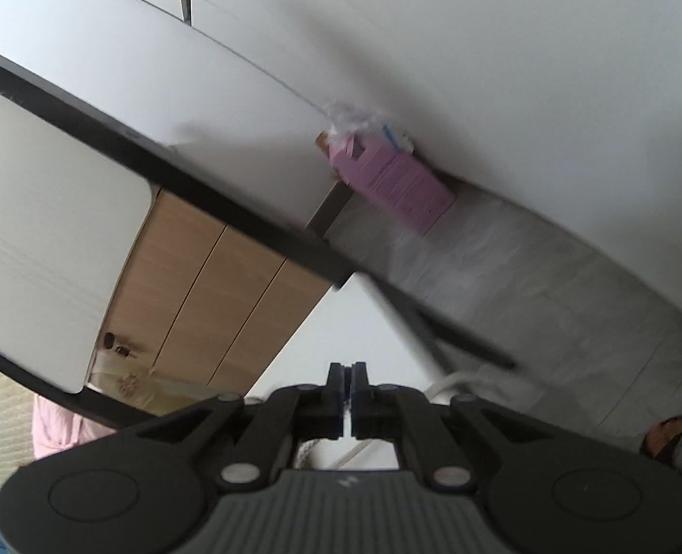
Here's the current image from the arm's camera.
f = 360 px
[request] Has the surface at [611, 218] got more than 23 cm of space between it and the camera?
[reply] Yep.
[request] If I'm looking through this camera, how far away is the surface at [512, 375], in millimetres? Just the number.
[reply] 576
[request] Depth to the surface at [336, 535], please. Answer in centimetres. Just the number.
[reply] 4.2
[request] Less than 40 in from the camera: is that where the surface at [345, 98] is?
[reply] Yep.
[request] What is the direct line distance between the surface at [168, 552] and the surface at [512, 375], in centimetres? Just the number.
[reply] 65.0
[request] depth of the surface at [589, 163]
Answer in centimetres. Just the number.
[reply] 28.5
